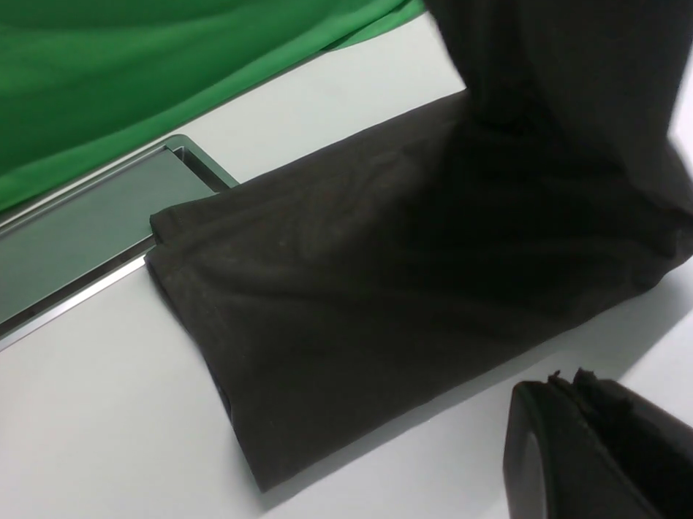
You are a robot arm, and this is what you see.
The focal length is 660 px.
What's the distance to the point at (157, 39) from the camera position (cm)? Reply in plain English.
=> Depth: 56.1 centimeters.
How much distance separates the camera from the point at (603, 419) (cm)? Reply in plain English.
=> Estimated at 10.2 centimeters.
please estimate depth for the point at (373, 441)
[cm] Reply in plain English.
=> Maybe 40.6 centimeters.
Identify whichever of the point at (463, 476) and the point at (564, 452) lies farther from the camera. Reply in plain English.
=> The point at (463, 476) is farther.
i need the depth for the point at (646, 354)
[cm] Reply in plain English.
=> 43.1 centimeters or so.
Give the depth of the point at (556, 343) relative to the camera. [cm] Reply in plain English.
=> 44.1 centimeters.
